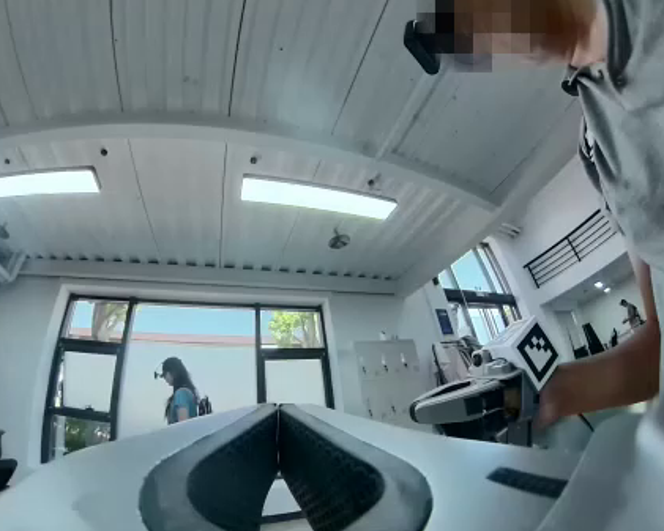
Looking through the camera, the spot at pixel (234, 363) is about 2.6 m away.
The 3D distance between the spot at pixel (289, 367) and the spot at pixel (478, 208) comes to 3.0 m.
The spot at pixel (478, 208) lies at roughly 2.6 m from the camera.
The direct distance between the spot at pixel (354, 337) and the spot at pixel (234, 363) works out to 1.6 m.
The spot at pixel (226, 320) is at a depth of 2.9 m.
